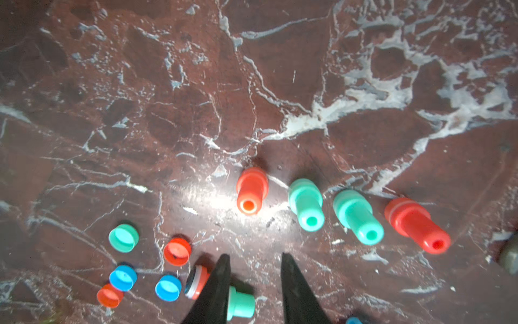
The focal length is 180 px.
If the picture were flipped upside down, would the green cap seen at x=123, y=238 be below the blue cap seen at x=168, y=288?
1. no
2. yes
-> 2
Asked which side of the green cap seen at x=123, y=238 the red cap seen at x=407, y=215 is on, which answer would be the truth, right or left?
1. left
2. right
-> 2
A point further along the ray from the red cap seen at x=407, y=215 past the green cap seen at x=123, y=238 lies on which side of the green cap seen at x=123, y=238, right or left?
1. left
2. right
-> 1
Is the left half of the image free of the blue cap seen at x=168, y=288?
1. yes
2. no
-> 2
